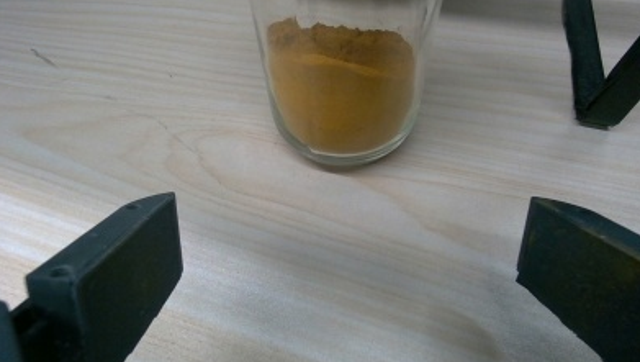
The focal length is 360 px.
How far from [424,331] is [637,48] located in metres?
0.11

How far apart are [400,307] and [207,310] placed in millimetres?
52

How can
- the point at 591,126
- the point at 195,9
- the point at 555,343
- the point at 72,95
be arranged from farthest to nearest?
the point at 195,9
the point at 72,95
the point at 591,126
the point at 555,343

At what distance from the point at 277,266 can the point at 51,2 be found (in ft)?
0.78

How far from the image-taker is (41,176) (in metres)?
0.13

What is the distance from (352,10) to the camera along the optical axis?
86 mm

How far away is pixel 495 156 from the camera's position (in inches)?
5.01

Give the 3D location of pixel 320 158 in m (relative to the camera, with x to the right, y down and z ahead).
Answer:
(0.000, -0.008, 0.124)

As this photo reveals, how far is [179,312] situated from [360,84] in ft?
0.26

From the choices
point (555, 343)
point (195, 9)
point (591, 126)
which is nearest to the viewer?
point (555, 343)

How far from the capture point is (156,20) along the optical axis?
0.654ft

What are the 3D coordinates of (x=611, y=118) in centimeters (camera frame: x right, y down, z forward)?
(10.6, -2.3, 12.9)

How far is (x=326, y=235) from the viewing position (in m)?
0.11

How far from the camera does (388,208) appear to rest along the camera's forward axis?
115mm

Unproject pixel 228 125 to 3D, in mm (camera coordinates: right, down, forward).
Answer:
(-37, -22, 142)

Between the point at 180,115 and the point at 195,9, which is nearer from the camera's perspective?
the point at 180,115

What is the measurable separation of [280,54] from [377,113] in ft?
0.11

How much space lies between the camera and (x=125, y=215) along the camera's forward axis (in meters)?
0.07

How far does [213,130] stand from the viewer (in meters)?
0.14

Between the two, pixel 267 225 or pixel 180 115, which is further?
pixel 180 115

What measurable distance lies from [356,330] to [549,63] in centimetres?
14.7

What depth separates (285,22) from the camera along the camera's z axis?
92 mm
